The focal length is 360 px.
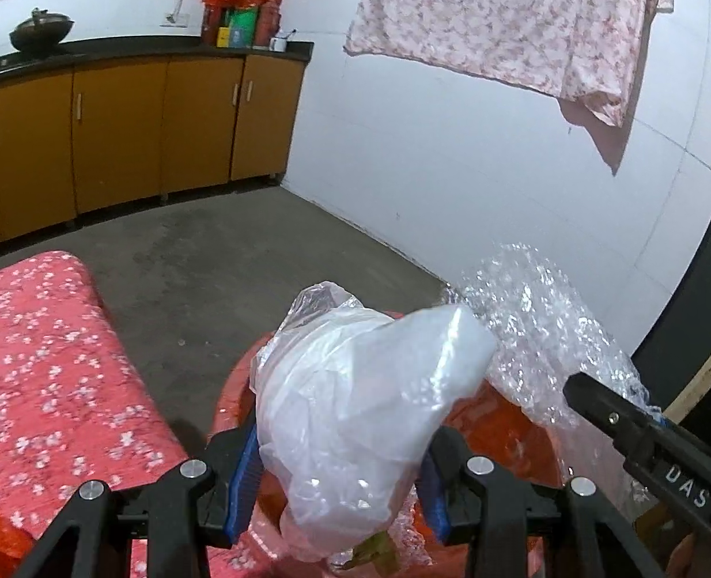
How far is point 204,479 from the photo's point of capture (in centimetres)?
6.6

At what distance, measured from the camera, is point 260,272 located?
1.24 m

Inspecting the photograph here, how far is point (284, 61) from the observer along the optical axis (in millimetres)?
1488

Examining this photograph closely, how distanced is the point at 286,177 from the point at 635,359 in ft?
6.25

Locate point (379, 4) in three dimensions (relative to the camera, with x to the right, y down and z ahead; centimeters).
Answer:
(12.7, -128.7, 121.9)

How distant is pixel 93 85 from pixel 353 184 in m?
1.26

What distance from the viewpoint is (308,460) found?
0.08 m

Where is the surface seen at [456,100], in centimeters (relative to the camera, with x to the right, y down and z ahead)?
(38.8, -71.8, 117.9)

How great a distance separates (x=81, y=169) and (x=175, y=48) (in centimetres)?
63.0

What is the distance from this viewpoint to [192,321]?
37.95 inches

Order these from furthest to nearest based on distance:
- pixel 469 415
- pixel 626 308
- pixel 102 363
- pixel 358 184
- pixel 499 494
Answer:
pixel 358 184
pixel 626 308
pixel 469 415
pixel 102 363
pixel 499 494

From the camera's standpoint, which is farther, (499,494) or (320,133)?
(320,133)

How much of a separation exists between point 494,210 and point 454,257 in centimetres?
26.4

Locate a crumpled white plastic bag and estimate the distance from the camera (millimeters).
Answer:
(369,397), 83 millimeters

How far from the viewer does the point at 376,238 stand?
164.3 centimetres

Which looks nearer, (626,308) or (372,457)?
(372,457)

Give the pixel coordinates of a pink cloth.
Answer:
(501, 11)

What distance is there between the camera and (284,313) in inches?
43.25

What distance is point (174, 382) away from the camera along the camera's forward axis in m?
0.78

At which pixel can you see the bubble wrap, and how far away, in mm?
(536,328), 160 mm
